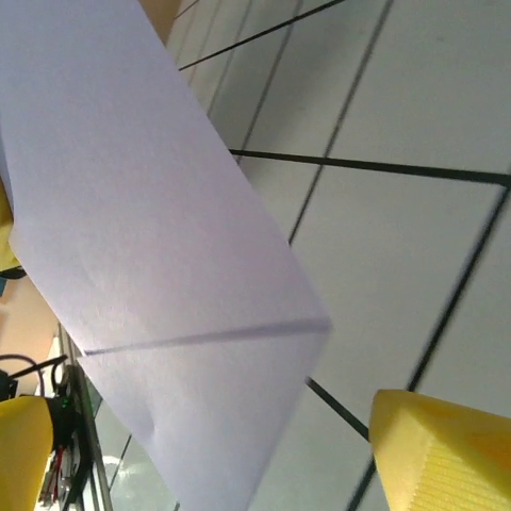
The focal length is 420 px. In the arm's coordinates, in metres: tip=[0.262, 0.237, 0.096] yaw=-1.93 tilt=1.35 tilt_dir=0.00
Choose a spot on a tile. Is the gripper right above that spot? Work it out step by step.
Tile: at (445, 98)
Going straight down, the gripper lands at: (447, 463)
Gap right in the picture ≈ 0.056 m
Gap up in the picture ≈ 0.121 m
Picture right, in the arm's axes = (cos(yaw), sin(yaw)) = (cos(-1.93), sin(-1.93)) = (-0.352, -0.936)
Picture up, in the arm's axes = (-sin(yaw), cos(yaw)) = (0.936, -0.352)
Move = gap right * picture right + gap up * picture up = 0.056 * (-0.352, -0.936) + 0.121 * (0.936, -0.352) = (0.094, -0.095) m
Target = tip + move = (0.262, 0.237) + (0.094, -0.095) = (0.356, 0.142) m
Distance to move = sqrt(0.094^2 + (-0.095)^2) = 0.134 m
Lined up (within 0.02 m)? 0.134 >= 0.02, so no
